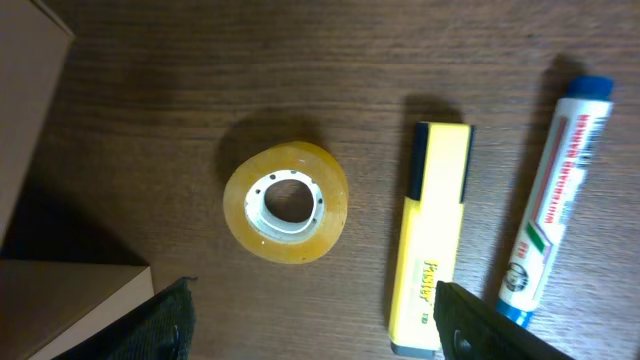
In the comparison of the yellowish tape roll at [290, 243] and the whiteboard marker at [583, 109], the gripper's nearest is the yellowish tape roll.
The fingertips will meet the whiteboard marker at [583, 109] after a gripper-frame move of 10.2 cm right, 4.4 cm up and 5.2 cm forward.
